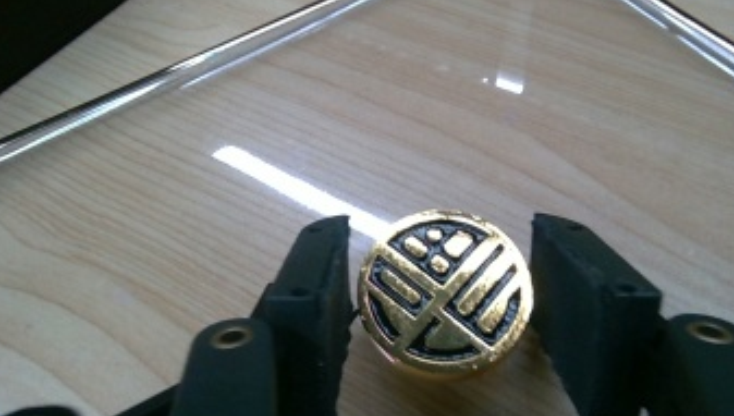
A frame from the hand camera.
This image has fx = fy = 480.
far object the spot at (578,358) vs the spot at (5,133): spot at (5,133)
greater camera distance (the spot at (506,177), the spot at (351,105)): spot at (351,105)
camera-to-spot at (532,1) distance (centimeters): 17.2
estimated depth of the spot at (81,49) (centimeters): 19.2
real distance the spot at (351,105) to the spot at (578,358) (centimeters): 10.8
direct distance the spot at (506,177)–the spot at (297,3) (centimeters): 11.3
